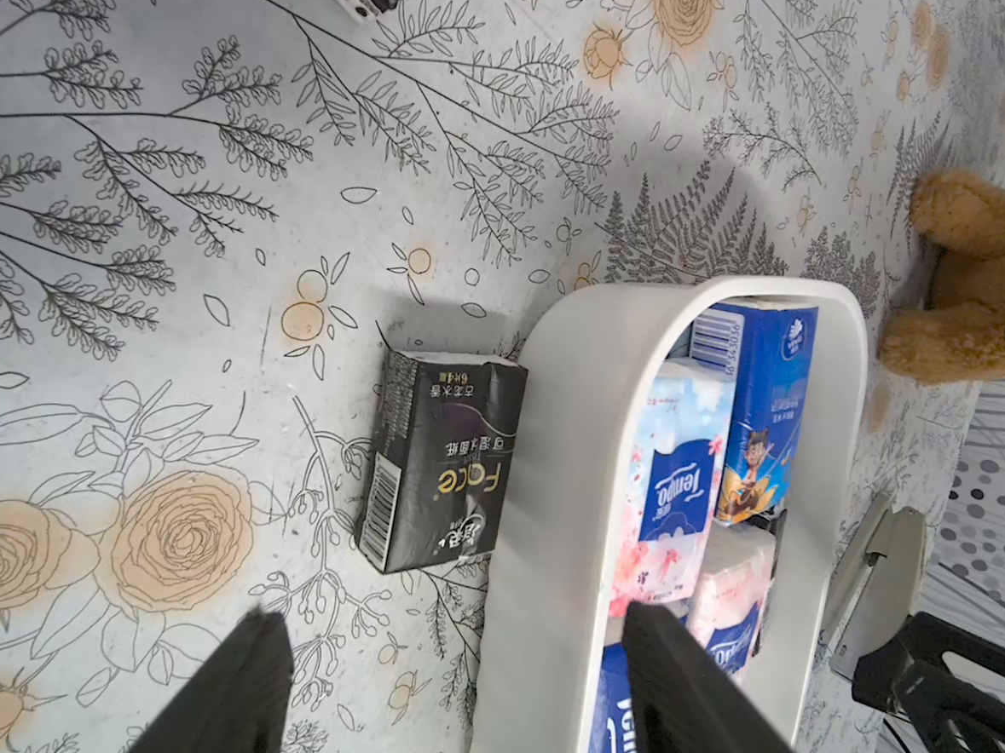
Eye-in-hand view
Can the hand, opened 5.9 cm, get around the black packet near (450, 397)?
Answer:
Yes.
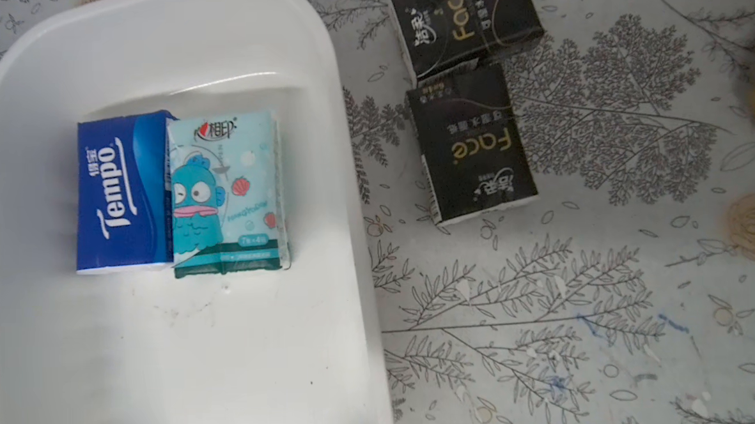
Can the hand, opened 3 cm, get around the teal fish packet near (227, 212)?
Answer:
No.
